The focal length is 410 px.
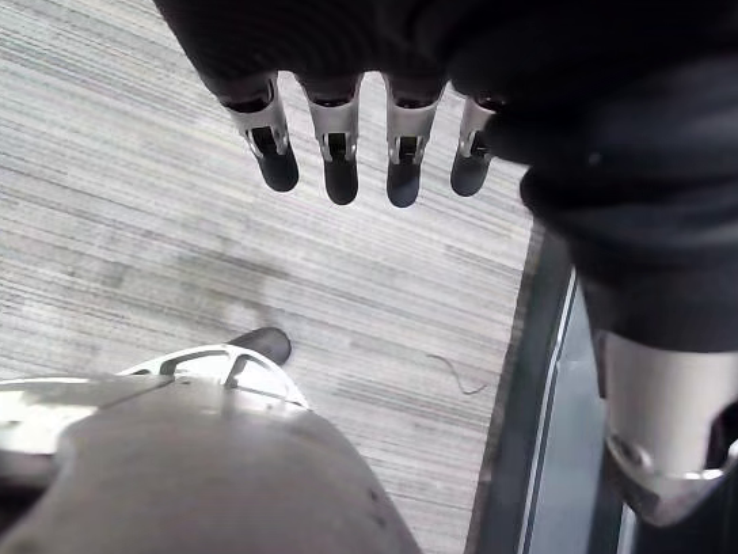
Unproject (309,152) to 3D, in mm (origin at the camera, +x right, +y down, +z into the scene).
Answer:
(-90, -192, 653)

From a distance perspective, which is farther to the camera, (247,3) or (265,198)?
(265,198)

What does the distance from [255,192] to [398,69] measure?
1.830 ft

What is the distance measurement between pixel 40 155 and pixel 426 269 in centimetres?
55.2

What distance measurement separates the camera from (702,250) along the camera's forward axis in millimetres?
59

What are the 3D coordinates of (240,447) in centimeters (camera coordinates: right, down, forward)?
(-4.3, 5.7, 13.7)

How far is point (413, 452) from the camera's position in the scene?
0.620m

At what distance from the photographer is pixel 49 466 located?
12.4 centimetres

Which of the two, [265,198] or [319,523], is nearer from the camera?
[319,523]

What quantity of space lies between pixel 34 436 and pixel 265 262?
1.585ft

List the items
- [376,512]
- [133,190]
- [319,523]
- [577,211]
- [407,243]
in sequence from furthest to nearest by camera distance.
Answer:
[407,243], [133,190], [376,512], [319,523], [577,211]

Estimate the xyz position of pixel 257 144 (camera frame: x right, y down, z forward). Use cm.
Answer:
(-4.0, -4.7, 15.2)

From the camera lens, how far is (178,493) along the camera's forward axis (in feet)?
0.340

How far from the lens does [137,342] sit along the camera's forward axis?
0.556m

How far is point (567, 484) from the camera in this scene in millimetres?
524

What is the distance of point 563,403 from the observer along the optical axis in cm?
55.2

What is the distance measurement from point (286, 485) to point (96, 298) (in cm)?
54.5

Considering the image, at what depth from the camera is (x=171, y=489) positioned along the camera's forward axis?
0.347 feet

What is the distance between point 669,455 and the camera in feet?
0.266

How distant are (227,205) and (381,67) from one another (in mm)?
557

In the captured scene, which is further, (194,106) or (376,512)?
(194,106)

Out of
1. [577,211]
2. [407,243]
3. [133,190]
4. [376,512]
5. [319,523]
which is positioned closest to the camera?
[577,211]

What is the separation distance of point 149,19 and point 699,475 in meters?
0.768
